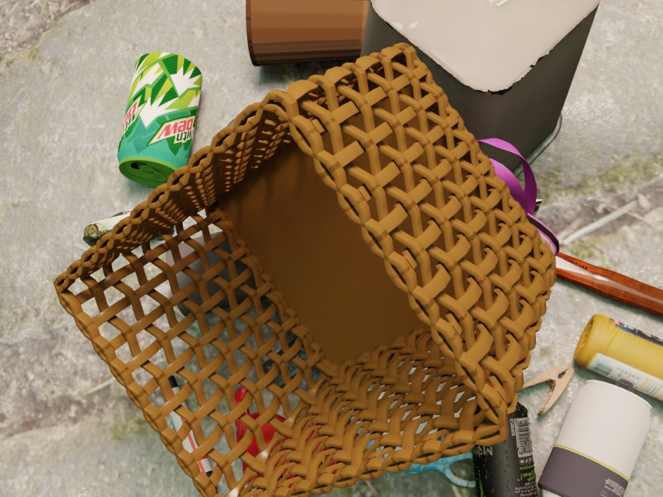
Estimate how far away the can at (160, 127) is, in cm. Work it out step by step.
Opposite edges: (172, 52), (146, 185)
True span ≈ 16.2 cm
Span in pixels = √((172 − 146)² + (185 − 52)²) = 136 px
Focal length ≈ 640 px
Distance from the camera = focal length × true span ÷ span in pixels = 640 × 16.2 ÷ 136 = 76.2 cm
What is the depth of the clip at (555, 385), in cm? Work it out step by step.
Opposite edges: (523, 390), (567, 363)
True span ≈ 4.9 cm
Span in pixels = √((567 − 523)² + (390 − 363)²) = 52 px
Distance from the camera = focal length × true span ÷ span in pixels = 640 × 4.9 ÷ 52 = 60.3 cm
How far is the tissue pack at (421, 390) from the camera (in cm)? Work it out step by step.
Opposite edges: (339, 424), (507, 424)
True span ≈ 15.6 cm
Span in pixels = 507 − 339 = 168 px
Distance from the camera = focal length × true span ÷ span in pixels = 640 × 15.6 ÷ 168 = 59.4 cm
